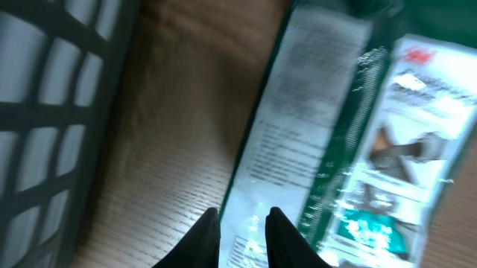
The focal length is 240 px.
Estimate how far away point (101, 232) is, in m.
0.178
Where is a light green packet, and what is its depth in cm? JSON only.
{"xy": [352, 133], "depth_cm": 15.3}
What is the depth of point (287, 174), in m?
0.162
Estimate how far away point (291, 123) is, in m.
0.160
